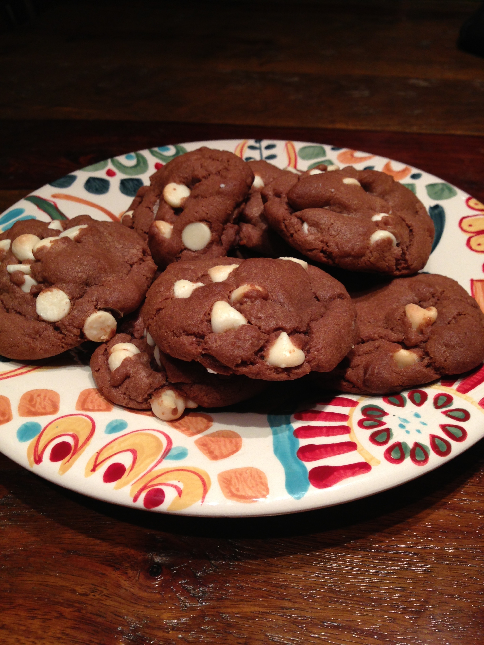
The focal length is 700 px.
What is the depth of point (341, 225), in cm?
26.9
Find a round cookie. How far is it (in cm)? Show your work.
Location: (252, 317)
Opposite edges: (144, 305), (355, 327)
Span in pixels = sqrt((355 - 144)^2 + (327 - 305)^2) = 212 px
Physical span: about 7.4 cm
Distance = focal length * physical span / span in pixels = 700 * 7.4 / 212 = 24.4 cm
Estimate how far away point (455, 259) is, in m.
0.308
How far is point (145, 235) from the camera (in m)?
0.299
